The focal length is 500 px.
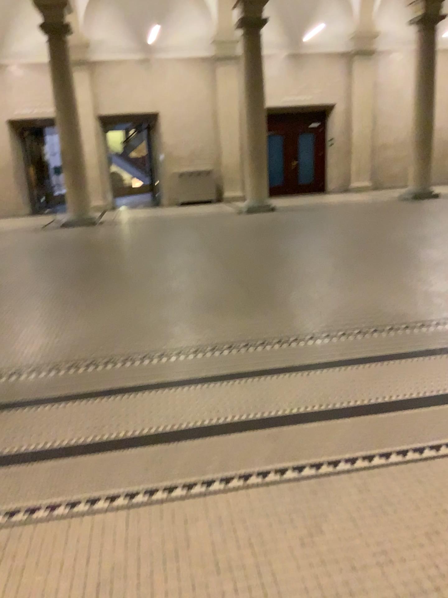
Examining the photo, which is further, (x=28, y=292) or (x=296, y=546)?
(x=28, y=292)

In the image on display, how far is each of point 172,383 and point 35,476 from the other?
3.59 feet

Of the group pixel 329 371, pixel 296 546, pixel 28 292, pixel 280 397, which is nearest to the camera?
pixel 296 546

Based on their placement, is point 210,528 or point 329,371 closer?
point 210,528

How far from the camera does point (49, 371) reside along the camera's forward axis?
333 centimetres

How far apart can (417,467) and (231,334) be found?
2.04 meters

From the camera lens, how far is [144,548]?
1.79 m

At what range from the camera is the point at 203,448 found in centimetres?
237

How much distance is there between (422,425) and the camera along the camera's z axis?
234cm

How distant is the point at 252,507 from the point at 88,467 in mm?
780

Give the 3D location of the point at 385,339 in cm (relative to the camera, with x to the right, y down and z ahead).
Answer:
(116, 33, 354)

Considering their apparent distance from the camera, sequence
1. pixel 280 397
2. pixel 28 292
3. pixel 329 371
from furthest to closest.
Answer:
1. pixel 28 292
2. pixel 329 371
3. pixel 280 397

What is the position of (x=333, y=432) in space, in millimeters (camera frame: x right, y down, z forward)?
(532, 671, 2387)

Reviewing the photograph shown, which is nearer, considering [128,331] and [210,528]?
[210,528]

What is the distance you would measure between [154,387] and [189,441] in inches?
27.0

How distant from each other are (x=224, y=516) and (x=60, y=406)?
4.59 ft

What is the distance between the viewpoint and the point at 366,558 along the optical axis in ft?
5.54

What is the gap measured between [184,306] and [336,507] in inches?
115

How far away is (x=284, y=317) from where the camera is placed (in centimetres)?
431

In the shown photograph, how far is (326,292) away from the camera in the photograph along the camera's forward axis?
15.8 ft

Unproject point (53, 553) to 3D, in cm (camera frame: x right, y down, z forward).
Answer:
(-60, 93, 177)

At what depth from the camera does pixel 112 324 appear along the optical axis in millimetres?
4164

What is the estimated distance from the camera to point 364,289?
15.7 ft
